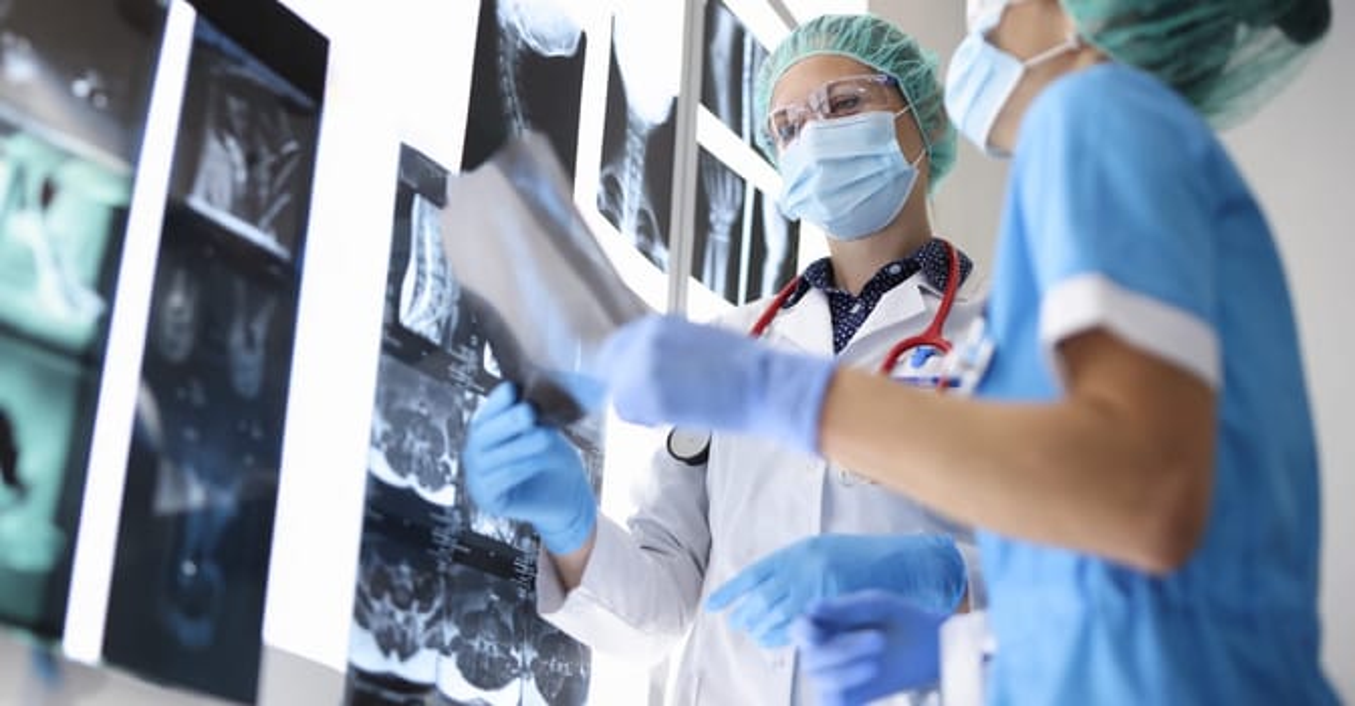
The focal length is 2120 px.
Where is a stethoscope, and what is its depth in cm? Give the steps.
Location: (916, 343)
Opposite edges: (668, 440), (954, 303)
Size in pixels = √((954 - 668)² + (440 - 303)²) = 317 px
True size ≈ 30.4 cm
Distance from the camera = focal length · true size / size in pixels = 2120 · 30.4 / 317 = 203.3 cm
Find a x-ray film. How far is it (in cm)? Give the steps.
Location: (535, 265)
Opposite edges: (490, 160), (569, 420)
Size in pixels = √((569 - 490)² + (420 - 160)²) = 272 px
True size ≈ 20.8 cm
Distance from the camera = focal length · true size / size in pixels = 2120 · 20.8 / 272 = 162.1 cm
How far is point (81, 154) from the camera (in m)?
1.571
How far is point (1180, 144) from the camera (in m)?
1.332
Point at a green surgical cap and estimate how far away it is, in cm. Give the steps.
Location: (878, 57)
Opposite edges: (781, 43), (954, 130)
Size in pixels = √((954 - 781)² + (130 - 43)²) = 194 px
True size ≈ 19.5 cm
Distance from the camera = focal length · true size / size in pixels = 2120 · 19.5 / 194 = 213.1 cm
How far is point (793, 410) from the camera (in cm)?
132.7
